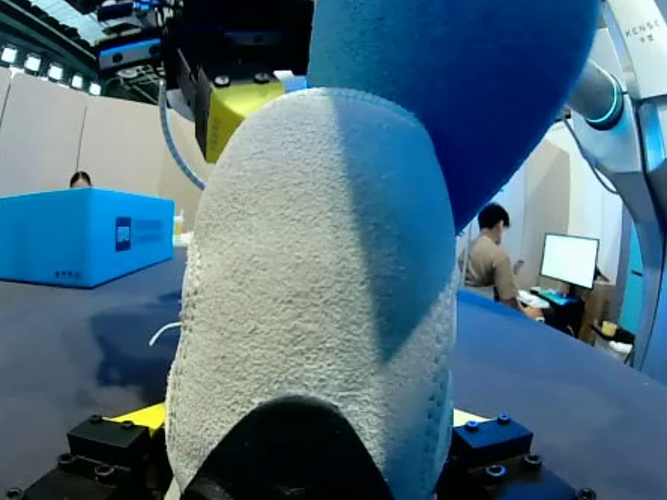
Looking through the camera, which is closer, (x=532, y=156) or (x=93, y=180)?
(x=93, y=180)

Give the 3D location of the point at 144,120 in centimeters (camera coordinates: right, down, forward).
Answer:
(-159.6, -118.2, 225.8)

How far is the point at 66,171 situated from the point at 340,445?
2612 millimetres

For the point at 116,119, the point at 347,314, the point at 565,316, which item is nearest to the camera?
the point at 347,314

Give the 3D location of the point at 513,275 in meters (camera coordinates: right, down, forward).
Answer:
(1.022, 0.119, 1.595)

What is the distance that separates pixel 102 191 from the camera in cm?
36.0

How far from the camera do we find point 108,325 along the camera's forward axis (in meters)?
0.233

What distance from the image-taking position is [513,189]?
7.293 ft

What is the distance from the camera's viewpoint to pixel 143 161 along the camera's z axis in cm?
231.5

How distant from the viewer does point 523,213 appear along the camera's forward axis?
89.47 inches

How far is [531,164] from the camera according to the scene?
227.2cm

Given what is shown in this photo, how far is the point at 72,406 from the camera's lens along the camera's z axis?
0.111 metres

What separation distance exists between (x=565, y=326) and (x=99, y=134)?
382.9cm

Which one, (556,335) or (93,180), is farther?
(93,180)

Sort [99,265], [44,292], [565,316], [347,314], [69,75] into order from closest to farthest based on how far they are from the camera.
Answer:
[347,314] < [44,292] < [99,265] < [565,316] < [69,75]

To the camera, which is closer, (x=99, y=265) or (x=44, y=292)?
(x=44, y=292)

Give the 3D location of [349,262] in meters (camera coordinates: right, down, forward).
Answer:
(0.003, 0.002, 0.058)

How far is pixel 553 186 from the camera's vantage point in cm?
237.1

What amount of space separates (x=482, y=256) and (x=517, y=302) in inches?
13.31

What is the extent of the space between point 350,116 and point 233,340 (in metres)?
0.052

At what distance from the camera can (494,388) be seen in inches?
7.64

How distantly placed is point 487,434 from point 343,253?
0.063 metres

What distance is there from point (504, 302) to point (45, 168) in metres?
3.029
